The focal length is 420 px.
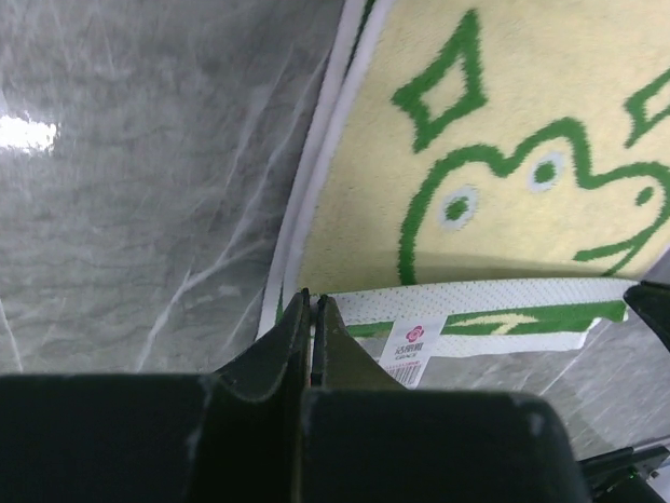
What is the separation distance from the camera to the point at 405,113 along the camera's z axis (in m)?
0.15

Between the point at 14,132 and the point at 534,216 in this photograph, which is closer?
the point at 14,132

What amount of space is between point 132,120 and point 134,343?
8.6 centimetres

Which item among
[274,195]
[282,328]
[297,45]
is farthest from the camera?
[274,195]

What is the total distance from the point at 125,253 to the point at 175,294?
0.080 ft

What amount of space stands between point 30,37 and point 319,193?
0.300 ft

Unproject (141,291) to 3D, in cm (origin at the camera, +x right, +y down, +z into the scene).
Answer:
(-7.0, 1.5, 15.2)

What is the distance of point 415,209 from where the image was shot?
0.563ft

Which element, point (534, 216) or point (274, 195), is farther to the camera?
point (534, 216)

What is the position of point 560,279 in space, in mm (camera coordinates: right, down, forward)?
(125, 15, 232)

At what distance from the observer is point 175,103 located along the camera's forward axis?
124 millimetres

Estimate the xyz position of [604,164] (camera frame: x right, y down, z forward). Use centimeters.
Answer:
(12.7, -4.1, 19.7)

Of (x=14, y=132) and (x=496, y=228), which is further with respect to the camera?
(x=496, y=228)

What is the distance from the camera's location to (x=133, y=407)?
3.2cm

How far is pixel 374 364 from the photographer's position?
3.43 inches

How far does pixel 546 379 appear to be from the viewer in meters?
0.31

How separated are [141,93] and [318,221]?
7.2cm

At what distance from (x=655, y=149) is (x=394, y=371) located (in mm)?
169

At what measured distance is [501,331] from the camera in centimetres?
24.3

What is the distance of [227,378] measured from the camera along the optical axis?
0.249 ft

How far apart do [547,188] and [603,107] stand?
0.04 meters

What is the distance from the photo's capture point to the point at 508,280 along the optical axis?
21.5cm

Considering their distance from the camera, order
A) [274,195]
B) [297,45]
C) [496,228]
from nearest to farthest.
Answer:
[297,45] → [274,195] → [496,228]
